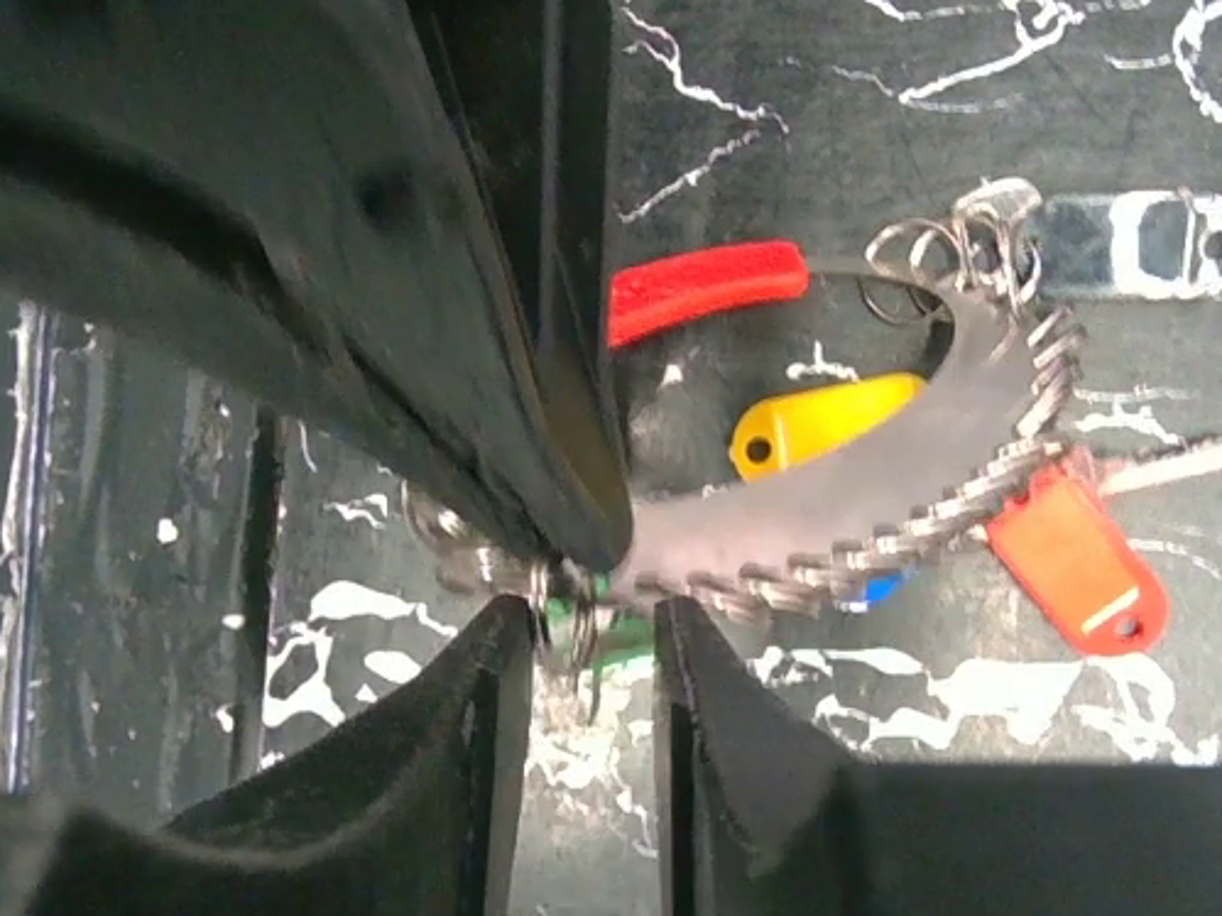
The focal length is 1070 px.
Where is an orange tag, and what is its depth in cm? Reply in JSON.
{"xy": [1056, 537], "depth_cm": 21.8}
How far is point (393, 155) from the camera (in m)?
0.08
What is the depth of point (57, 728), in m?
0.29
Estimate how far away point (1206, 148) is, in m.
0.23
